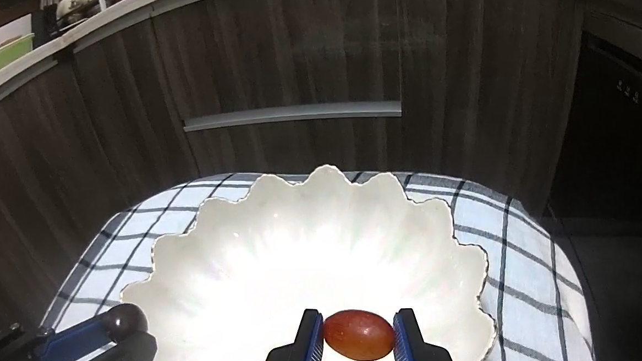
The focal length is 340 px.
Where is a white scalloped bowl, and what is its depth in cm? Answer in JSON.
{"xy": [329, 244], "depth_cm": 32.4}
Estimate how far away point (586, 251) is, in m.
0.621
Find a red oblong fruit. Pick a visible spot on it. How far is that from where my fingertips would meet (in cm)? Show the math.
Where the fingertips would meet: pixel (361, 320), depth ≈ 12.9 cm
Red oblong fruit: pixel (363, 335), depth ≈ 11.2 cm
Ahead = object depth - fingertip depth = 11.2 - 12.9 = -1.7 cm
Right of the fingertips ≈ 0.1 cm
Down from the fingertips ≈ 0.1 cm
Distance = √(ahead² + right² + down²) = √((-1.7)² + 0.1² + 0.1²) = 1.7 cm
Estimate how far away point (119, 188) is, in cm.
97.9
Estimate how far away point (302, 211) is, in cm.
32.8
